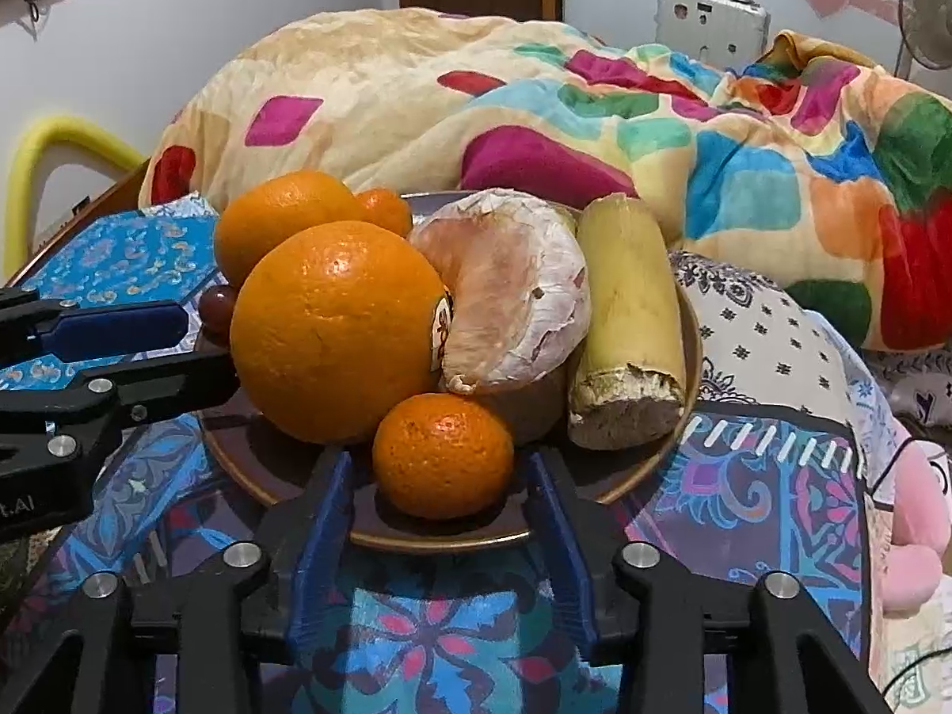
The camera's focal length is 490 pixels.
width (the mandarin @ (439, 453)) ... 1.3in
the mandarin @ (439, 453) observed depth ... 4.4in
